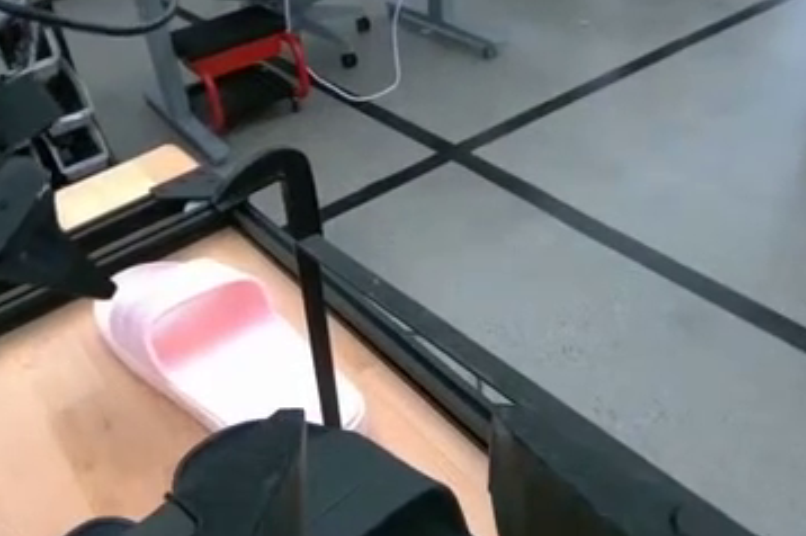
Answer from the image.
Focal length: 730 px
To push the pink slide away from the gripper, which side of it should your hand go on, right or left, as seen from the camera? right
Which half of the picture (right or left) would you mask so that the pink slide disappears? left
